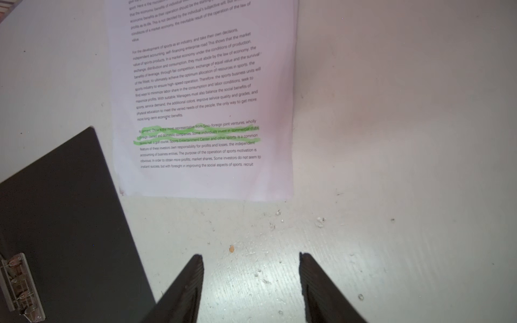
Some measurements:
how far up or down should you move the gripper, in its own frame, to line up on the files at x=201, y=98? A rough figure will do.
6 centimetres up
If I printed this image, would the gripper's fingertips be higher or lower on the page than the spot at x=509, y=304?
higher
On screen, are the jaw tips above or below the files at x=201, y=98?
below
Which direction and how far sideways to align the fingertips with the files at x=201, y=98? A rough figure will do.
5 centimetres left
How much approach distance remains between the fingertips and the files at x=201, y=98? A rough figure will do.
14 centimetres
